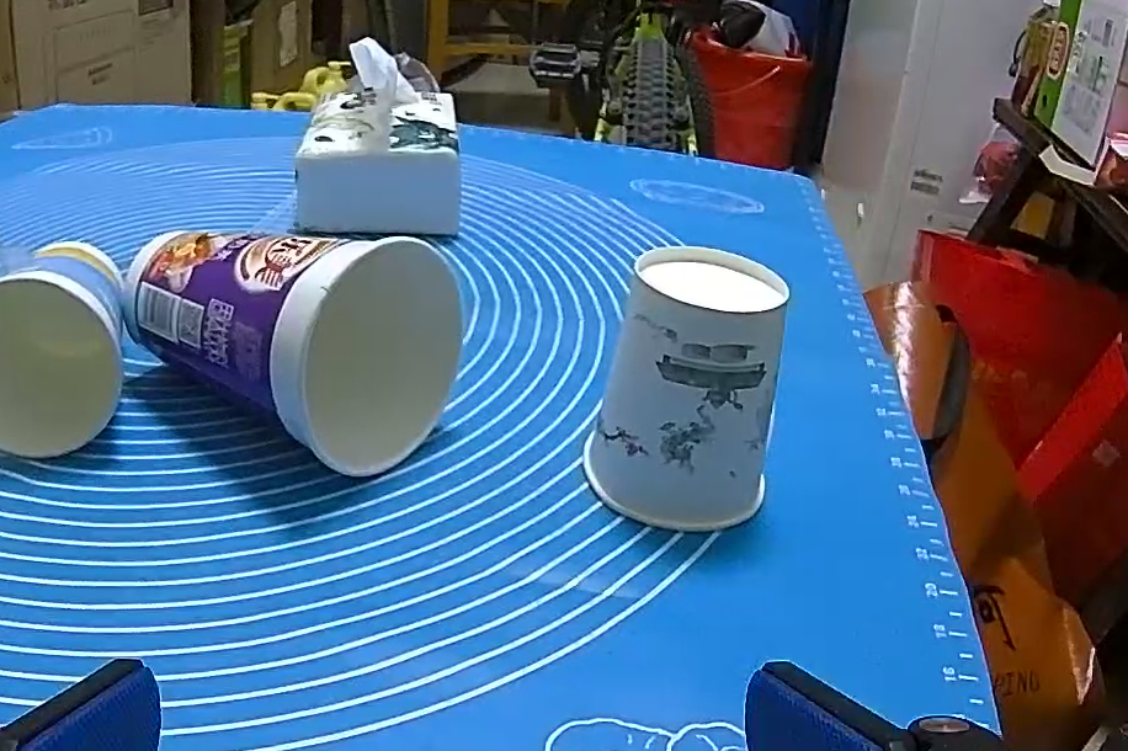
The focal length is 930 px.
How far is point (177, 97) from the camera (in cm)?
134.5
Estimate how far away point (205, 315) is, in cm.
31.0
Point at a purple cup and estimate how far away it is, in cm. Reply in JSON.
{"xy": [299, 345], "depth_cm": 27.6}
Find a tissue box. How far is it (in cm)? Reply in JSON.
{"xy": [381, 163], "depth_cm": 47.2}
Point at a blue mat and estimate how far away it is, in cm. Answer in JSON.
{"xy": [344, 638], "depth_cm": 25.7}
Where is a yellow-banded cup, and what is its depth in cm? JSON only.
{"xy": [37, 345], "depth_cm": 29.7}
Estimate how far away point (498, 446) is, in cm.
33.8
